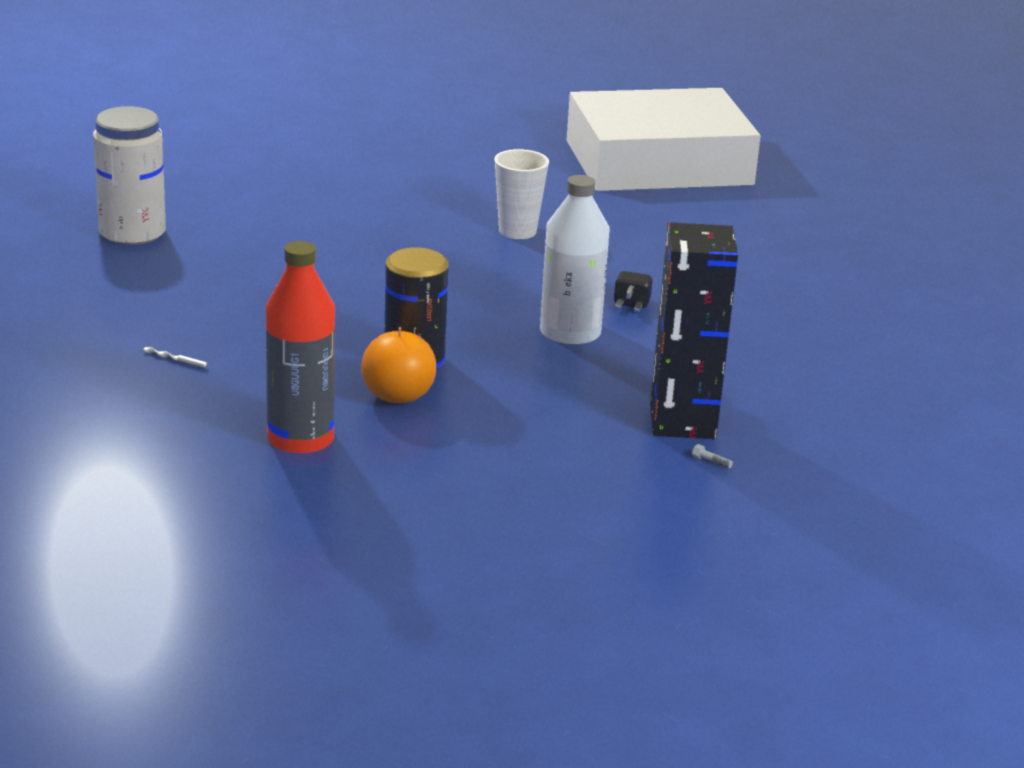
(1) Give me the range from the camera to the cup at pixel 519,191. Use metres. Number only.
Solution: 2.37
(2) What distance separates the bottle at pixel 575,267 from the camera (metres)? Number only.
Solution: 2.13
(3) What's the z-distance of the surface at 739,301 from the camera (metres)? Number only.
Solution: 2.29
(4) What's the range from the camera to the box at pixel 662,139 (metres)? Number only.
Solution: 2.53
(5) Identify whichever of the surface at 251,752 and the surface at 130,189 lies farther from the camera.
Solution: surface at 130,189
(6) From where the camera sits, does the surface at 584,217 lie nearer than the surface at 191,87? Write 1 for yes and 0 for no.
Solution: 1
